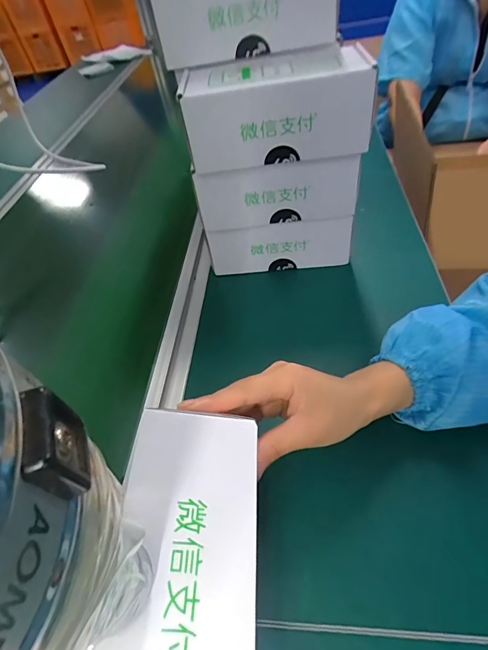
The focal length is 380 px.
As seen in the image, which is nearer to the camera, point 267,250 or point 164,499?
point 164,499

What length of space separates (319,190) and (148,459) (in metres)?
0.344

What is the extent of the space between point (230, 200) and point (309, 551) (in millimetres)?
361

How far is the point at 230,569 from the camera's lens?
0.653ft

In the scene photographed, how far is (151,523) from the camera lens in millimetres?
206

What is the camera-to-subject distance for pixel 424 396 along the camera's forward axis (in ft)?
1.066

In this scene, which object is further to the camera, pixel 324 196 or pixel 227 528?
pixel 324 196

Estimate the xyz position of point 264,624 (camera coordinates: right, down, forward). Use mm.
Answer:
(14, 207, 263)

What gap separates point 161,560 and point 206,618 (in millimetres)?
34

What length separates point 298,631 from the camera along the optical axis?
26.1 centimetres

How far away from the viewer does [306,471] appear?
1.086ft

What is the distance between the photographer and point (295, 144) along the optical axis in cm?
40.1

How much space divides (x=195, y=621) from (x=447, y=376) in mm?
248

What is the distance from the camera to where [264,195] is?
0.445 meters

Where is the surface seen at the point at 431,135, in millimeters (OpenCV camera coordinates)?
(573, -578, 1161)

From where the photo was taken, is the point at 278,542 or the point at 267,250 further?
the point at 267,250

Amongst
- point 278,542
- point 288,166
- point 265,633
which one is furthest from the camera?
point 288,166

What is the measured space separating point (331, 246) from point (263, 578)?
1.239 ft

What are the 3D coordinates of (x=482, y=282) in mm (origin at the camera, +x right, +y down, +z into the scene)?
(220, -39, 352)

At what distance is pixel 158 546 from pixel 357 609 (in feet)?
0.540

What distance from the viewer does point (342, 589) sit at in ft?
0.911

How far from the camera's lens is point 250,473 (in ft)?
0.760

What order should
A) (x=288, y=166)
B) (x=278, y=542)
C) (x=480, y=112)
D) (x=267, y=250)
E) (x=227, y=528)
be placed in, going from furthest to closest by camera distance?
1. (x=480, y=112)
2. (x=267, y=250)
3. (x=288, y=166)
4. (x=278, y=542)
5. (x=227, y=528)
